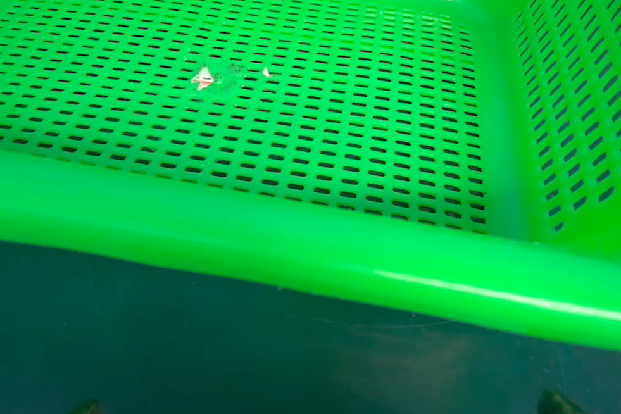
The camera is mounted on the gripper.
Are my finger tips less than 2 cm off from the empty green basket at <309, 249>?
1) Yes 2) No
2) No
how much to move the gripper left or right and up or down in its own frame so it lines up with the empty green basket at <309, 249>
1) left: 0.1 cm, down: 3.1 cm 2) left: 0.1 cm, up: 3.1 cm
2) left: 0.1 cm, up: 3.1 cm
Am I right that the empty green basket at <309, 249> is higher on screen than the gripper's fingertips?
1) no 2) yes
2) yes
